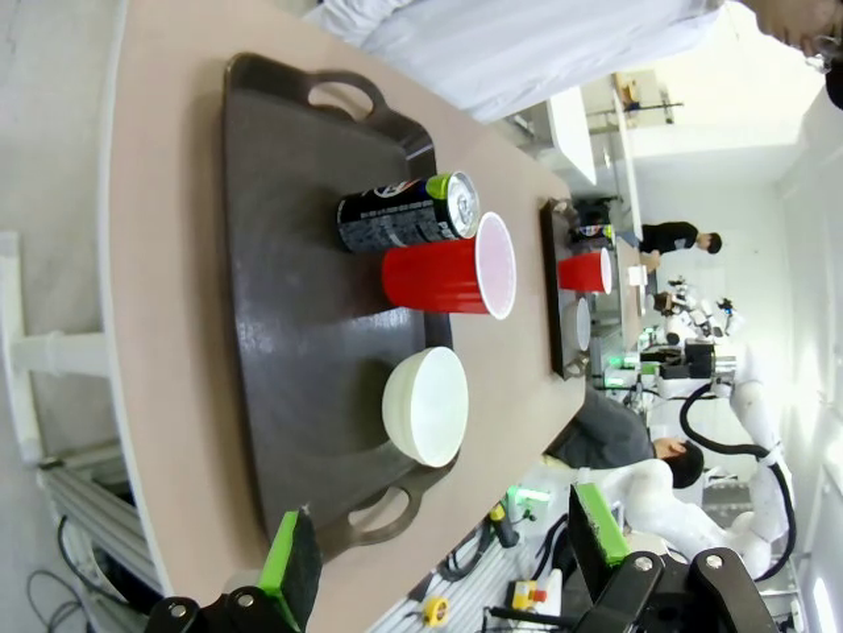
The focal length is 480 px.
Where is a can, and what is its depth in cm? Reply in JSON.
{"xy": [437, 207], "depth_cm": 34.9}
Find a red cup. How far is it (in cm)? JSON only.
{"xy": [461, 276], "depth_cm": 40.2}
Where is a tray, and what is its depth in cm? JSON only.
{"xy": [323, 339], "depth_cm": 40.1}
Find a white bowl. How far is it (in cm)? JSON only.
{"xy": [426, 394], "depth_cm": 42.2}
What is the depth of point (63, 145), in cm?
86.7
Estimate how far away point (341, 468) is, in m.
0.407
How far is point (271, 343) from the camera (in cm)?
35.3
